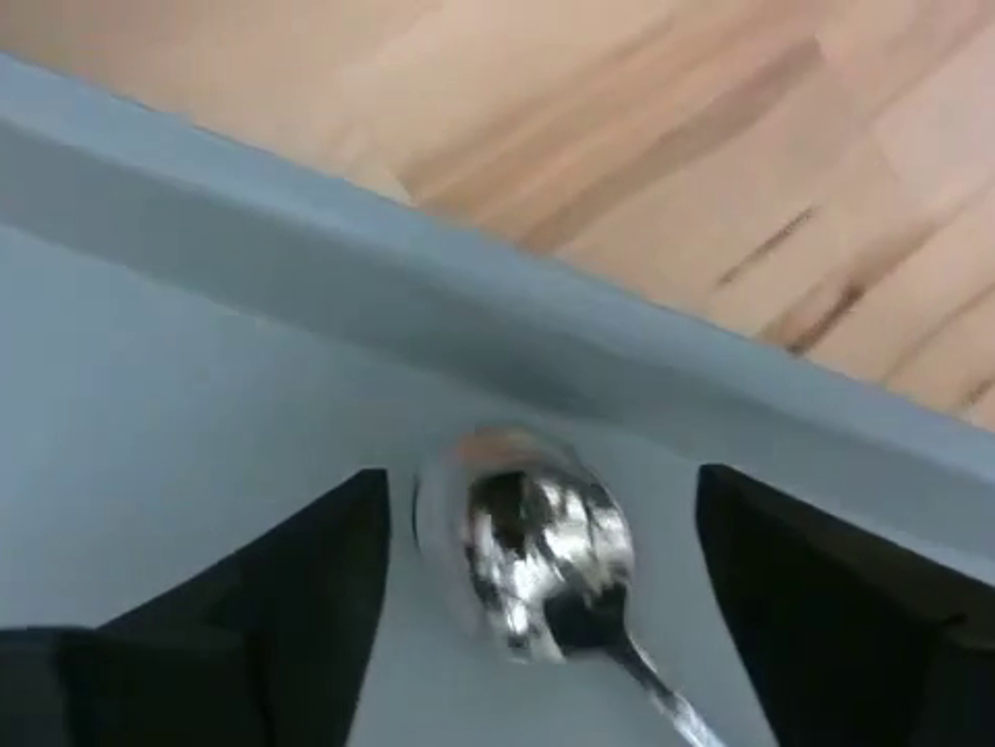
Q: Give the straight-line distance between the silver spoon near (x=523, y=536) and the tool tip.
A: It measures 8 mm.
